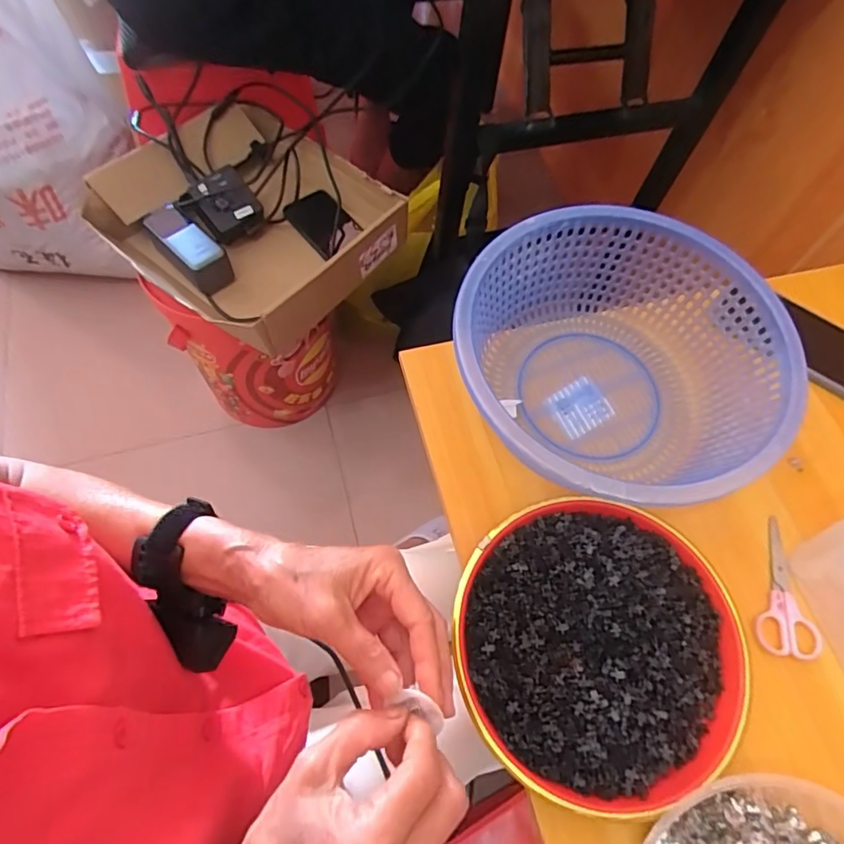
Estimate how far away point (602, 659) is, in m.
0.407
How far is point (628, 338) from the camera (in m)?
0.428
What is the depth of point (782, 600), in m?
0.457
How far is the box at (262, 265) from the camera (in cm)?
77.6
